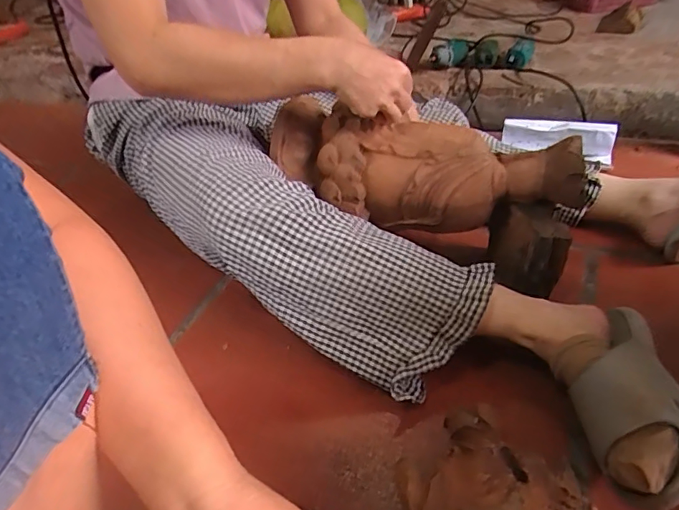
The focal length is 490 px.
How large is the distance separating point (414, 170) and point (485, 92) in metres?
0.544

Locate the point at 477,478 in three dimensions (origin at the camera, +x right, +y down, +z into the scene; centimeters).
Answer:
(11.5, 18.7, 39.8)

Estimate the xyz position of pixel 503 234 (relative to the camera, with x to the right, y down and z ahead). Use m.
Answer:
(0.225, -0.028, 0.663)

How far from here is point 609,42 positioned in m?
1.382

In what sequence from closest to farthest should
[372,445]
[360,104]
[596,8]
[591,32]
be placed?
[372,445] → [360,104] → [591,32] → [596,8]

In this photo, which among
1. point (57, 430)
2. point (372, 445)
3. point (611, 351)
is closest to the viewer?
point (57, 430)

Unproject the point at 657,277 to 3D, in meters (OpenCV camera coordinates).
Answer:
(0.438, 0.031, 0.655)

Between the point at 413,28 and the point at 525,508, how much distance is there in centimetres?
149.1

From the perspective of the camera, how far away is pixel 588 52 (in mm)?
1305

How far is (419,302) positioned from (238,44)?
1.114 ft

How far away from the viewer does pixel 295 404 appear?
0.572 metres

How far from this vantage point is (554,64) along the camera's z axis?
1.353 meters

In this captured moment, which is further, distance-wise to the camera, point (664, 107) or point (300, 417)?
point (664, 107)

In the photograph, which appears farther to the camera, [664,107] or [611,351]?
[664,107]

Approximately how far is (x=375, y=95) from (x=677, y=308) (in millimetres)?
458

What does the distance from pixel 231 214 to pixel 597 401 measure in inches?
15.72

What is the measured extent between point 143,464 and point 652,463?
376 millimetres

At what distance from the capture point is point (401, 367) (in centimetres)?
53.3

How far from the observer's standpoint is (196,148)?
617 millimetres

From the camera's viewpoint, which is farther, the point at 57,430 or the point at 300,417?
the point at 300,417

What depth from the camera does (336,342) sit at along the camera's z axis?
54.5 cm

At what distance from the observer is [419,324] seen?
21.01 inches

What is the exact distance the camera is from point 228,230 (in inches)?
20.62
